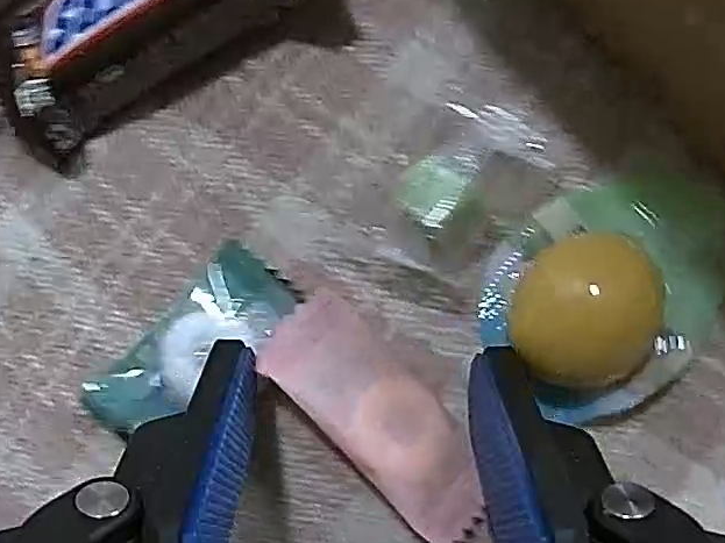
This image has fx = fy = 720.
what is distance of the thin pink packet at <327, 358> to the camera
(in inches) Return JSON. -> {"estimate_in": 4.8}
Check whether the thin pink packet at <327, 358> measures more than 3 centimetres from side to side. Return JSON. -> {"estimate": false}
